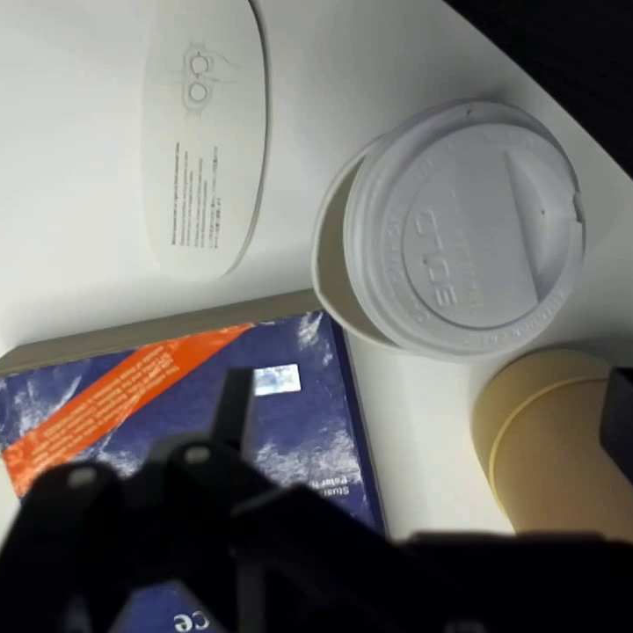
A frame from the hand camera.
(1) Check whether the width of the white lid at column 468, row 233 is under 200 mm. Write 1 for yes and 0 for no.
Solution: 1
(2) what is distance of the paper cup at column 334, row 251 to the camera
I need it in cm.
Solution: 23.4 cm.
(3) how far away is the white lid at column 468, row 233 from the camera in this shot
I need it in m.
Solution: 0.214 m.
